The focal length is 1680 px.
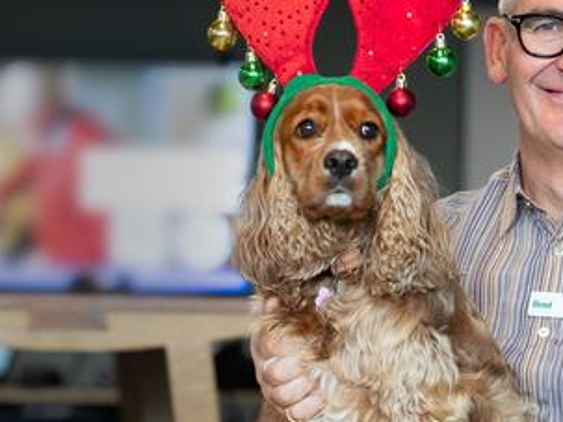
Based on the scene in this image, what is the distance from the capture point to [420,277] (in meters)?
1.75

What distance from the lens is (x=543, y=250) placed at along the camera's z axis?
203cm

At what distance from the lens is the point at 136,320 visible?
403cm

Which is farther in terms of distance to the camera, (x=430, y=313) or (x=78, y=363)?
(x=78, y=363)

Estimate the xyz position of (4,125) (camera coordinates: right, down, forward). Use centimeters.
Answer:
(-137, -42, 833)

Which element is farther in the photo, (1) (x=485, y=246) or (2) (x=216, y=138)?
(2) (x=216, y=138)

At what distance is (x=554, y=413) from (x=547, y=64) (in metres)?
0.41

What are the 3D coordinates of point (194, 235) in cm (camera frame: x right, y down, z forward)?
(-43, 12, 825)

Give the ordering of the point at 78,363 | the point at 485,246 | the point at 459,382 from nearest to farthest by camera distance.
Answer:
the point at 459,382
the point at 485,246
the point at 78,363

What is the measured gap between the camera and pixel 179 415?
13.1 feet

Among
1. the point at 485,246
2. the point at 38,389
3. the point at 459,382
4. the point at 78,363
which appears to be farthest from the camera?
the point at 78,363

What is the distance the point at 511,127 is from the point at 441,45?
22.1 ft

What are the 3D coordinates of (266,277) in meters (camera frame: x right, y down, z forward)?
(-0.02, 0.07, 1.81)

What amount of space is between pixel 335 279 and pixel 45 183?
6.66 metres

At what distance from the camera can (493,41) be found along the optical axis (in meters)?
2.10

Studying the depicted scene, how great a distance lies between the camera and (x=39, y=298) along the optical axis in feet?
13.0

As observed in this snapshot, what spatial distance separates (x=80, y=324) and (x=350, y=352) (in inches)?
93.1

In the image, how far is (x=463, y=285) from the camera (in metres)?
2.01

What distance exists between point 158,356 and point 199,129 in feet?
11.8

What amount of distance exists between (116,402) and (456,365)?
18.1ft

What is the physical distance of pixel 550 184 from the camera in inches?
80.9

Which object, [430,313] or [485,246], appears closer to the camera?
[430,313]

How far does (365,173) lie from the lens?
1.74 metres
